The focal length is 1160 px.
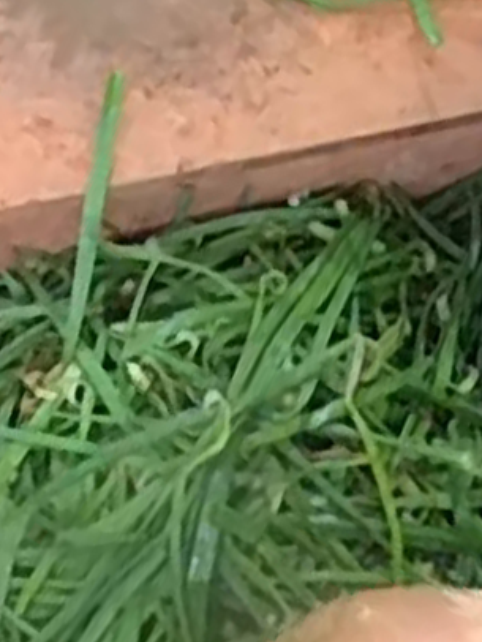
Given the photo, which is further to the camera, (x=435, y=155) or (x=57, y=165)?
(x=435, y=155)

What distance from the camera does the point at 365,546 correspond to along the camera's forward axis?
0.586 meters

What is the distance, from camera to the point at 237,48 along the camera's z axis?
634 millimetres

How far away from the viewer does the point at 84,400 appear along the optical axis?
1.993 feet

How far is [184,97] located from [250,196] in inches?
3.79

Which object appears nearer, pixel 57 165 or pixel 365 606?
pixel 365 606

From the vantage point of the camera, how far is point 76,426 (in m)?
0.606

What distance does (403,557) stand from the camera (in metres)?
0.573

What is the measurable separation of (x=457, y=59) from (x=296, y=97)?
0.304ft

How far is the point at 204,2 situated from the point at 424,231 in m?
0.199

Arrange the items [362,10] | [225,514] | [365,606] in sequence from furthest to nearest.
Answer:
[362,10] > [225,514] > [365,606]

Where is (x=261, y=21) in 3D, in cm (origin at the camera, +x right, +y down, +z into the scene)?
(1.1, -16.7, 63.6)

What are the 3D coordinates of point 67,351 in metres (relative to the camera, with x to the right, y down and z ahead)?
(-0.094, 0.016, 0.628)

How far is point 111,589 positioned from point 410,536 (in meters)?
0.151

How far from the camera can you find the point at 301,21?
2.088 ft

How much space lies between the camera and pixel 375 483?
1.943 feet

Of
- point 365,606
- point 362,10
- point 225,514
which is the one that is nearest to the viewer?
point 365,606

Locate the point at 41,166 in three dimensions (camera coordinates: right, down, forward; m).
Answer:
(-0.104, -0.081, 0.603)

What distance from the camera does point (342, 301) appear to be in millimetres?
639

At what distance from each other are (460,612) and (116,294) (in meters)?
0.360

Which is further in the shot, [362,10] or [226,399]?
[362,10]

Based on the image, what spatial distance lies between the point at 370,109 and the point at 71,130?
0.161 m

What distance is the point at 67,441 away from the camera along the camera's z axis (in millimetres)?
603
